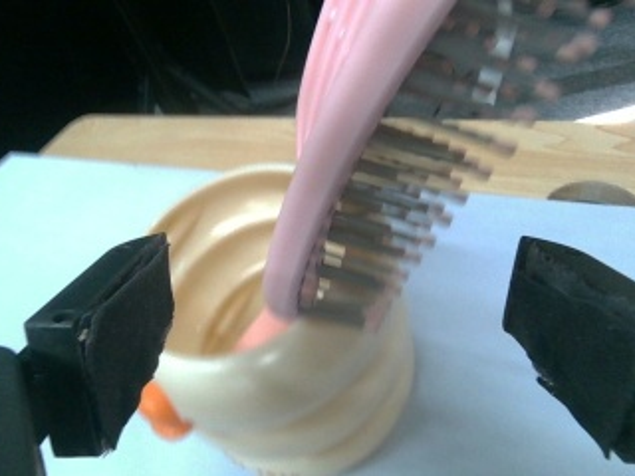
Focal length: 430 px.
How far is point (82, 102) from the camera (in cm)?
131.1
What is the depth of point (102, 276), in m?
0.077
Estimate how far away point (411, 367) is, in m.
0.184
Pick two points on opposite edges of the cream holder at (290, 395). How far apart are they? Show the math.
Real size ≈ 12.6 cm
Opposite edges: (169, 211), (372, 453)
Size in pixels = sqrt((372 - 169)^2 + (453 - 211)^2) = 316 px
